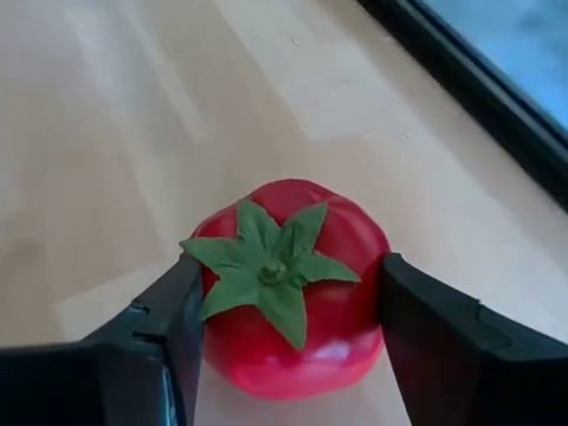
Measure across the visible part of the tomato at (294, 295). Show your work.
Actual size ≈ 6.1 cm
Edge pixels: (272, 183), (315, 394)
Apparent size = sqrt((315 - 272)^2 + (394 - 183)^2) = 215 px
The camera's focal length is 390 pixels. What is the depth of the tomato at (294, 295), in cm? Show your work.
Depth = focal length * actual size / apparent size = 390 * 6.1 / 215 = 11.1 cm
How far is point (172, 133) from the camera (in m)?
0.20
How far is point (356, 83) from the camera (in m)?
0.24
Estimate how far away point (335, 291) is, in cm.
9.6
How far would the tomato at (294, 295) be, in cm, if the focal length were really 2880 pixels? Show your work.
Depth = focal length * actual size / apparent size = 2880 * 6.1 / 215 = 81.7 cm
